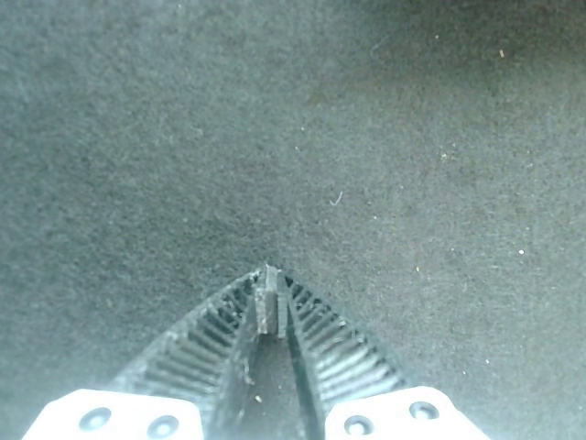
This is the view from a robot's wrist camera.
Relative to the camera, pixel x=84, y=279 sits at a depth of 13.0 cm.
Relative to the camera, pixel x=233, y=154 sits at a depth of 13.6 cm.
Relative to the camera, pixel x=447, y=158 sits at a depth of 15.0 cm.
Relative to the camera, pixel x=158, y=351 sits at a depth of 9.4 cm.
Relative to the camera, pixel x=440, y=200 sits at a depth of 15.0 cm.
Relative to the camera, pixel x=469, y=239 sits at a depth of 15.2 cm.
